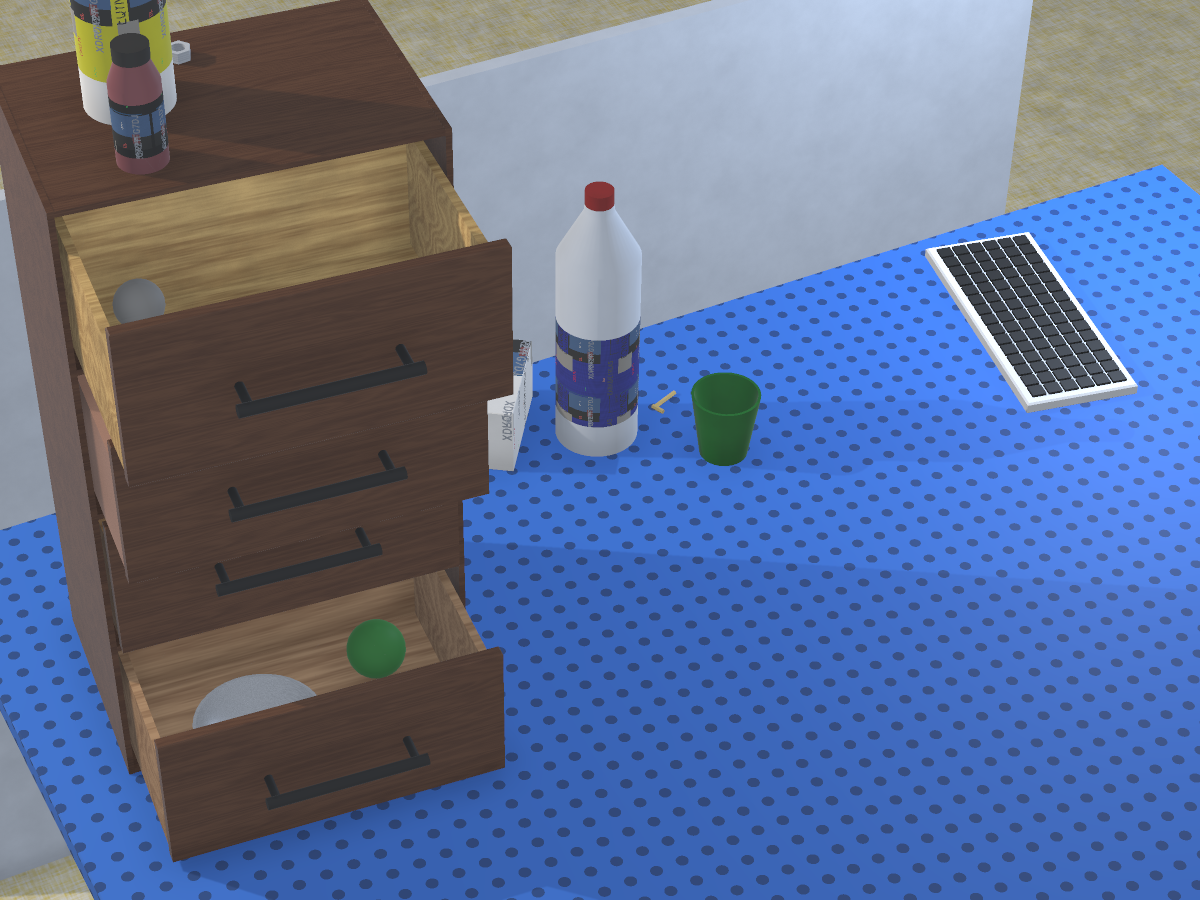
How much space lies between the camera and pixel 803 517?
2746mm

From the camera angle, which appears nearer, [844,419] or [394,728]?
[394,728]

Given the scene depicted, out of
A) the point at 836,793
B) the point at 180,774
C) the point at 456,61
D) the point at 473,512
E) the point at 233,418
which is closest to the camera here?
the point at 233,418

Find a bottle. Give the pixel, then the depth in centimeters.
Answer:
[597, 329], 270.8 centimeters

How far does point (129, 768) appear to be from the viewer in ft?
8.048

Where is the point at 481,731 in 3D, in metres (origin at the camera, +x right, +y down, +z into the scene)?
(-0.108, 0.256, 2.417)

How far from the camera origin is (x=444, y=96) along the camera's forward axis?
305.6cm

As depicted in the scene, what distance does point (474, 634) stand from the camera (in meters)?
2.425

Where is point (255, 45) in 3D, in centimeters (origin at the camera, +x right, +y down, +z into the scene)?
(-29.2, -34.2, 224.7)

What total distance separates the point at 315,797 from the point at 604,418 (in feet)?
1.929

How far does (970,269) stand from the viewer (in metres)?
3.055

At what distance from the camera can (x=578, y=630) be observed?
261.3 cm

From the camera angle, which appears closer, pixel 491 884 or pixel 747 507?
pixel 491 884

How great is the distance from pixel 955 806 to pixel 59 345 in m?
0.912

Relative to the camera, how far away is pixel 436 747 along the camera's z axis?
2.407 meters

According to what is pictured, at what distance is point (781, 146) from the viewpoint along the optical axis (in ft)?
11.023

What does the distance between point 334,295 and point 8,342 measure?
1.064 metres

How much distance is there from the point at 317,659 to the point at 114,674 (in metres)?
0.249
